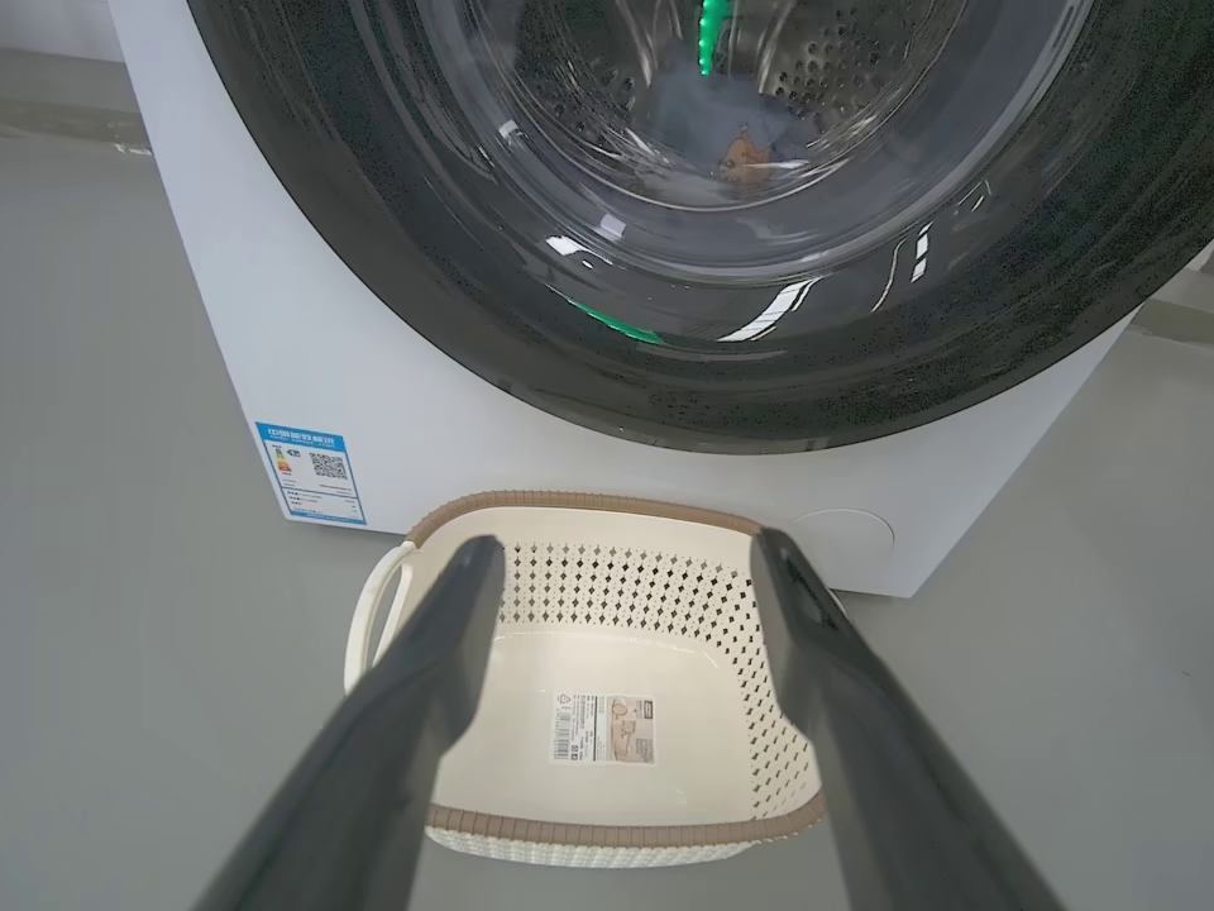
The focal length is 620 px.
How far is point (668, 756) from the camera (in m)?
0.444
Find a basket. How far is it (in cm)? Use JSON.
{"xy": [631, 761], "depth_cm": 43.7}
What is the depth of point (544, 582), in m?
0.481
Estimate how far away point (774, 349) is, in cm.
35.4
